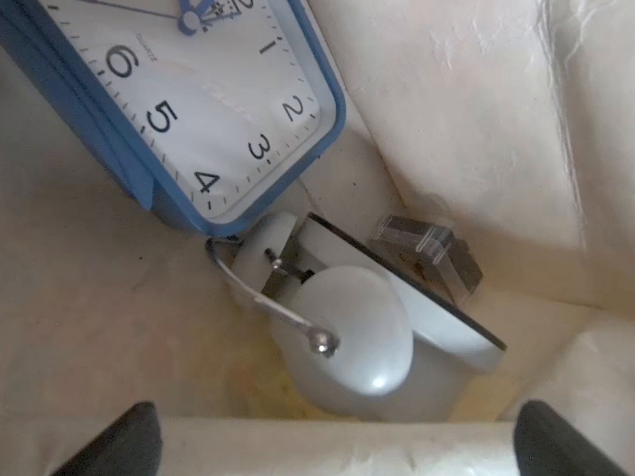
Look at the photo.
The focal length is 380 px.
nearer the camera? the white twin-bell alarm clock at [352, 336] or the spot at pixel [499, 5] The white twin-bell alarm clock at [352, 336].
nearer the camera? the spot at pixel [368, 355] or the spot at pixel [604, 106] The spot at pixel [368, 355].
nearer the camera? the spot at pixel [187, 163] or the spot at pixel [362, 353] The spot at pixel [362, 353].
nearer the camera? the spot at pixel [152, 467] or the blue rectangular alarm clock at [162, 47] The spot at pixel [152, 467].
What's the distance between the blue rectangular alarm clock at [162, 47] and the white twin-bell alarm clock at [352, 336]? About 12 cm.
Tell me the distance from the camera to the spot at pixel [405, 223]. About 25 cm.
